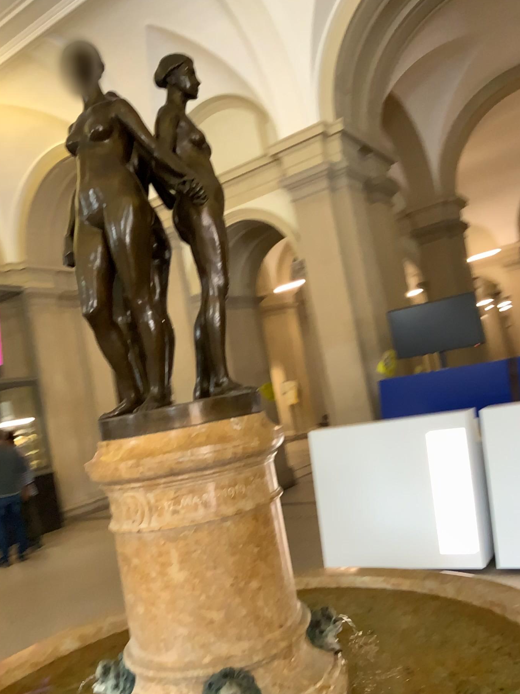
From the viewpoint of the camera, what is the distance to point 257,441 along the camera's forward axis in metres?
1.52

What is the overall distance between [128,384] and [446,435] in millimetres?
3391

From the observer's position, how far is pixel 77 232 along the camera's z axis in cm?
156

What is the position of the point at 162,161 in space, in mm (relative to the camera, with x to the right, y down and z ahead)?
(-247, -473, 1558)

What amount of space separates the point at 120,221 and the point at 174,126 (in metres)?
0.38

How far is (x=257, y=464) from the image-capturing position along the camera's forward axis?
4.99ft

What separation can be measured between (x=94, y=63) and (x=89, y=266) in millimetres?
551

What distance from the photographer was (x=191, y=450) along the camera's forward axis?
1.44 m

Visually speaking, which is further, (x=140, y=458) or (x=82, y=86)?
(x=82, y=86)

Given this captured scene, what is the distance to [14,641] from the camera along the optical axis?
2158mm

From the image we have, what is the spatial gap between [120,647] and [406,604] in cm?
107

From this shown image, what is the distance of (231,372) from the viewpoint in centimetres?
176

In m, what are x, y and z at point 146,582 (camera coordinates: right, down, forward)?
(-0.27, 0.56, 1.47)

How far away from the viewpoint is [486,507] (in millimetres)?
4373

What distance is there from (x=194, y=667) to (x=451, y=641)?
2.80 ft

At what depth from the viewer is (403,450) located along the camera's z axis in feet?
15.4

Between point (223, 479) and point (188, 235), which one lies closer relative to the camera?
point (223, 479)

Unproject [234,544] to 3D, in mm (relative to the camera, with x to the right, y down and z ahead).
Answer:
(-61, 473, 1462)

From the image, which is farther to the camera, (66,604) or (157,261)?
(66,604)

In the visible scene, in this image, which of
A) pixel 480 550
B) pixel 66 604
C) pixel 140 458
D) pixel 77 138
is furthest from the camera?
pixel 480 550

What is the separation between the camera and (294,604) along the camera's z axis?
5.18 feet

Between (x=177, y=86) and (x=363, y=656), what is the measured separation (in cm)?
169

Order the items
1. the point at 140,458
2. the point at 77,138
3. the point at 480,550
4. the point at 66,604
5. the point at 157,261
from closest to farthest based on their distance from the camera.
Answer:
1. the point at 140,458
2. the point at 77,138
3. the point at 157,261
4. the point at 66,604
5. the point at 480,550
